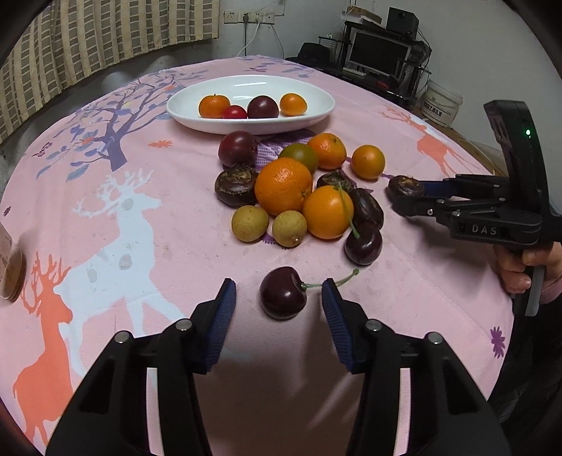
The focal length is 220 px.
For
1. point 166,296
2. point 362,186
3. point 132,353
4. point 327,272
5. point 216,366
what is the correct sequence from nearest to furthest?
point 132,353, point 216,366, point 166,296, point 327,272, point 362,186

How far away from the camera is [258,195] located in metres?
0.157

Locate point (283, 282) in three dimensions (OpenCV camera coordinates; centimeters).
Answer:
(0.3, 2.8, 11.4)

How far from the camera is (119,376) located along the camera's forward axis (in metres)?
0.042

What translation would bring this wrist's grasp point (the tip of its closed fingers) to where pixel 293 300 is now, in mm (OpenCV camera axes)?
(9, 3, -18)

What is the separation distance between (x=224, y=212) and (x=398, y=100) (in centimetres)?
112.7

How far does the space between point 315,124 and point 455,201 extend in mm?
221

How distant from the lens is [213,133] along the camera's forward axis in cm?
22.8

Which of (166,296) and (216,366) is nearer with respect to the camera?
(216,366)

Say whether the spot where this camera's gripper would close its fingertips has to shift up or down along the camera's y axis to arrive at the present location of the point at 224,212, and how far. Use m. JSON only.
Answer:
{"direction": "up", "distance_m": 0.050}

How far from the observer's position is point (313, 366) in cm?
10.7

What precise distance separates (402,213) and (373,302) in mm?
95

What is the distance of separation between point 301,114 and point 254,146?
12.8 cm

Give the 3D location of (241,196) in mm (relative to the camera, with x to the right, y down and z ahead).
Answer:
(-28, -27, 167)

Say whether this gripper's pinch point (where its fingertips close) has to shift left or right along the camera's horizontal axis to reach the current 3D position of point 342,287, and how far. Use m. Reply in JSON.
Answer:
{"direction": "right", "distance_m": 0.045}

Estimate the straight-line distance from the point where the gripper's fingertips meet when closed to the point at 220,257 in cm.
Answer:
4.7

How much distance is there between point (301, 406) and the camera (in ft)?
0.300

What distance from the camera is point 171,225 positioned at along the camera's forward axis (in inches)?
6.36

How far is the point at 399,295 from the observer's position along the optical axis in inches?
5.35

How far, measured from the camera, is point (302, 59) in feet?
3.305

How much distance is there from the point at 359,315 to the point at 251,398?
0.251ft

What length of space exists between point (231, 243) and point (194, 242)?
29mm

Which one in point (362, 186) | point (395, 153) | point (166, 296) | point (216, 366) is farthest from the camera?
point (395, 153)

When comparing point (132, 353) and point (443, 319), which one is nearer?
point (132, 353)

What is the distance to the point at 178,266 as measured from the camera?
5.54 inches

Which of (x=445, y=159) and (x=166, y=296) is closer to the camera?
(x=166, y=296)

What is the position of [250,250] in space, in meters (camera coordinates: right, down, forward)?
(-0.020, 0.014, 0.154)
